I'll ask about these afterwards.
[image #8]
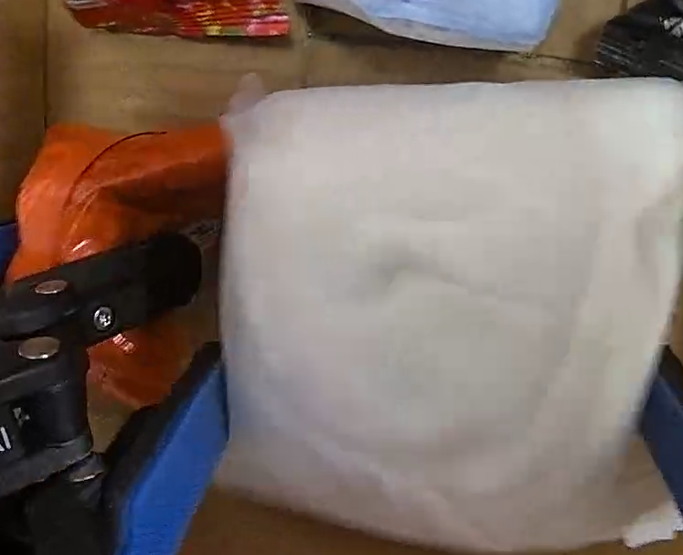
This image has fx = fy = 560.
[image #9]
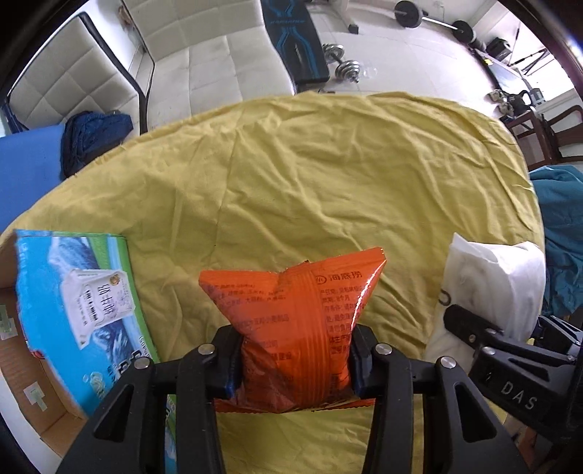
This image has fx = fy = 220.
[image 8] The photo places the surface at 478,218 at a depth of 3.5 inches.
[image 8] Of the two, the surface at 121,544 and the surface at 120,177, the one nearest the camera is the surface at 121,544.
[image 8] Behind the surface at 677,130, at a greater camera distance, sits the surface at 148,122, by 2.3 inches.
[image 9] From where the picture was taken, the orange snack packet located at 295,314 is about 3.2 inches away.
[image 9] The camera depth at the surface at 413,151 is 6.1 inches.
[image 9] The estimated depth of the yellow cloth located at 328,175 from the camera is 6.1 inches.
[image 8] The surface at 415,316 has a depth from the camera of 3.8 inches.
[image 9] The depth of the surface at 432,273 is 6.4 inches.
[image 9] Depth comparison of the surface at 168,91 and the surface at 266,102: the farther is the surface at 168,91.
